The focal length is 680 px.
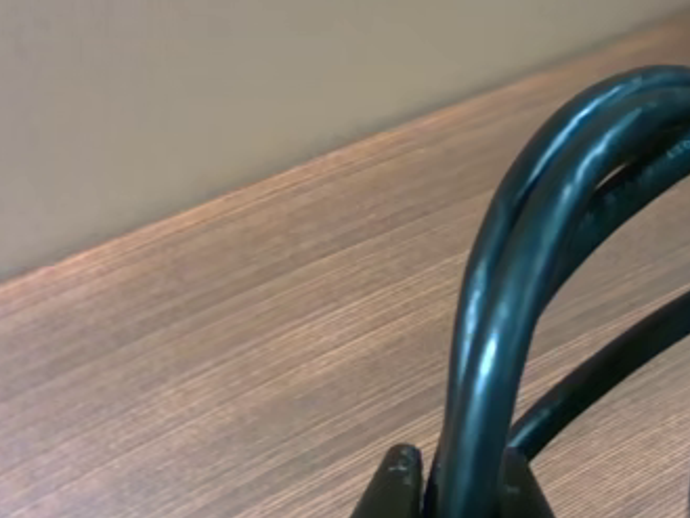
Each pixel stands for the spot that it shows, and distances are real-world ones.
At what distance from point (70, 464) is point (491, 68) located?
1.311ft

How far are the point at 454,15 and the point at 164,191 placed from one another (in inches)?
9.60

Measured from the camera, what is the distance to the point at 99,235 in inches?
20.27

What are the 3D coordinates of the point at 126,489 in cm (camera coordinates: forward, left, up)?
(39.1, 11.5, -12.4)

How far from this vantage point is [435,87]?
1.735ft

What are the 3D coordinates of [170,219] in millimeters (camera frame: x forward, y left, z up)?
(513, 122, 29)

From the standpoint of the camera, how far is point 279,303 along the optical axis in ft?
1.474

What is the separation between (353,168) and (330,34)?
0.099m

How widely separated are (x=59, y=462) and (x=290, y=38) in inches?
11.39

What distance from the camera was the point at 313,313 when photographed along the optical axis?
0.440 meters

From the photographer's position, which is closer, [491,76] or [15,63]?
[15,63]

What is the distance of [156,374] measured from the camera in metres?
0.434

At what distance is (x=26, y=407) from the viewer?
1.437 feet

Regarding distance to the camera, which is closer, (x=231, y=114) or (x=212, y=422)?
(x=212, y=422)

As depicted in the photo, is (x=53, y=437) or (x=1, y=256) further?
(x=1, y=256)

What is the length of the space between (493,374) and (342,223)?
40.9 centimetres

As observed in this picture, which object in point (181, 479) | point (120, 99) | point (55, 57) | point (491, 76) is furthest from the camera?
point (491, 76)

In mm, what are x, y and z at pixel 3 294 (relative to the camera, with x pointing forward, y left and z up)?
(498, 225, -23)

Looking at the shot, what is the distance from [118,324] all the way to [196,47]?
0.182 metres

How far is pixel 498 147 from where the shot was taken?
19.69 inches

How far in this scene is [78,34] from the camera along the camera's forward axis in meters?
0.411

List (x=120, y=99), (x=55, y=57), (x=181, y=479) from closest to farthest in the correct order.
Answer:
(x=181, y=479) < (x=55, y=57) < (x=120, y=99)

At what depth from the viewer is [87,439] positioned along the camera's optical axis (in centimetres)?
41.6
